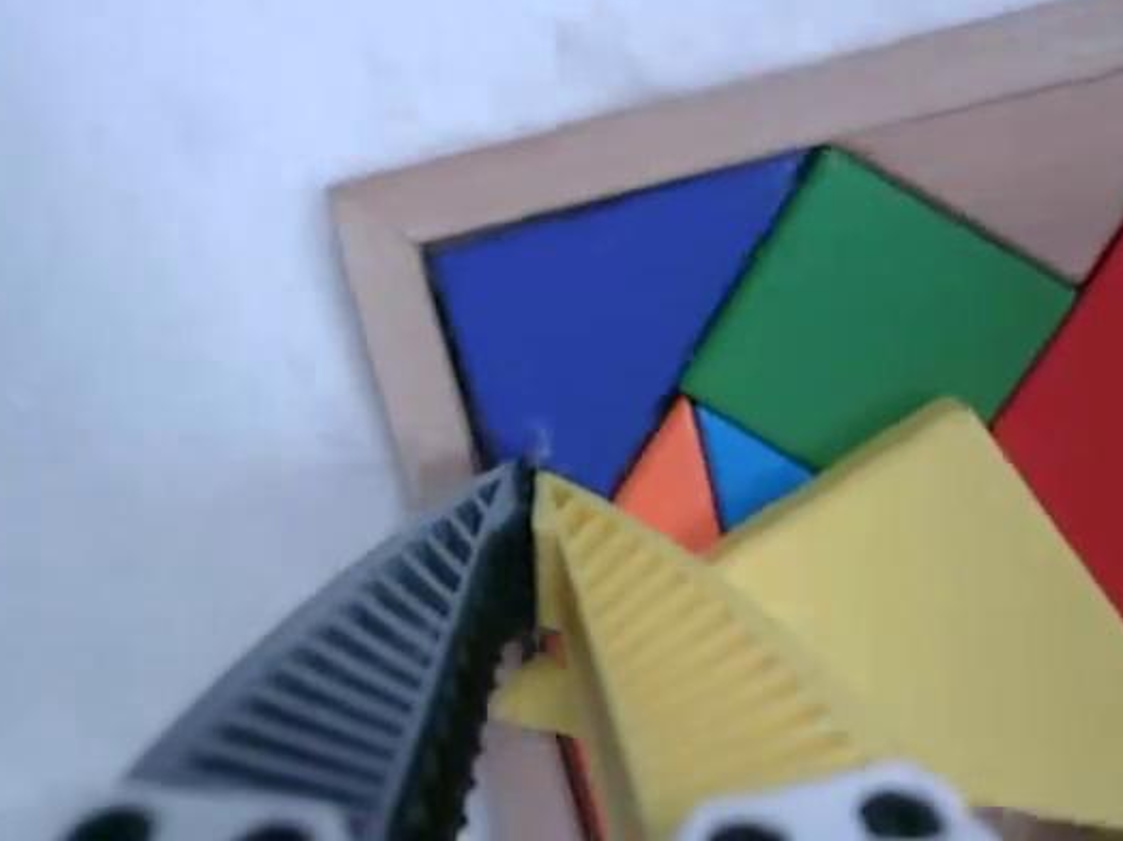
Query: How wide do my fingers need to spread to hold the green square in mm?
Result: 34
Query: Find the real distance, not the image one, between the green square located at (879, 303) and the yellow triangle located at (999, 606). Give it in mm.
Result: 37
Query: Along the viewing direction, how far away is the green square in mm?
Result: 117
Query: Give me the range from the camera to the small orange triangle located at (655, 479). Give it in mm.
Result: 122
